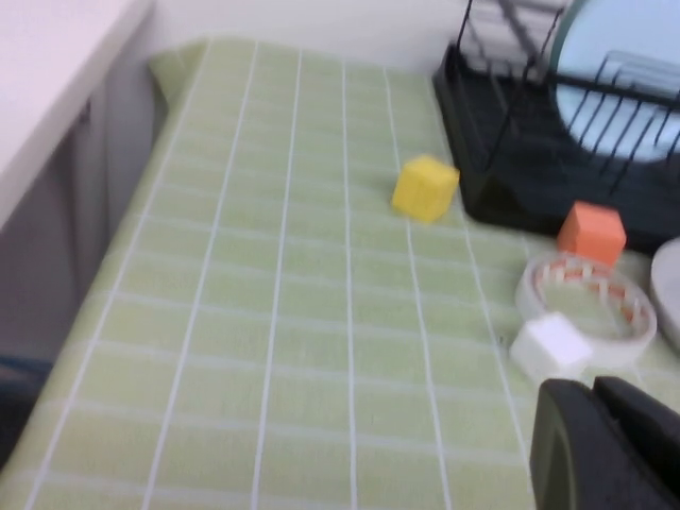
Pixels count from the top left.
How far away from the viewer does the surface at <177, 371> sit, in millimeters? 352 mm.
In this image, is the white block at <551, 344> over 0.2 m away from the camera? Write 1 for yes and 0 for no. 1
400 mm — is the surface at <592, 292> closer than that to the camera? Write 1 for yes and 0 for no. 0
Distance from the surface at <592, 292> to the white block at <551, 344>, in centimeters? 12.1 cm.
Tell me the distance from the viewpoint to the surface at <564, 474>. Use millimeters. 92 mm.
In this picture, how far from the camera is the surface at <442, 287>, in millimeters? 461 mm.
